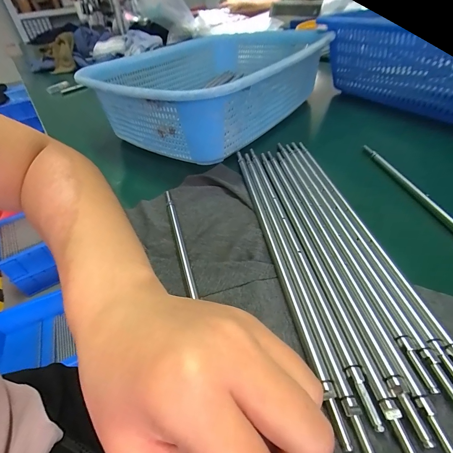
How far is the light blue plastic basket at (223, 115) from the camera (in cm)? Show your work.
Edge pixels: (96, 96), (334, 36)
Real span ≈ 36.5 cm
Span in pixels = √((334 - 96)² + (96 - 36)²) = 245 px
Focal length ≈ 280 px
Distance from the camera = focal length · real span / span in pixels = 280 · 36.5 / 245 = 41.7 cm
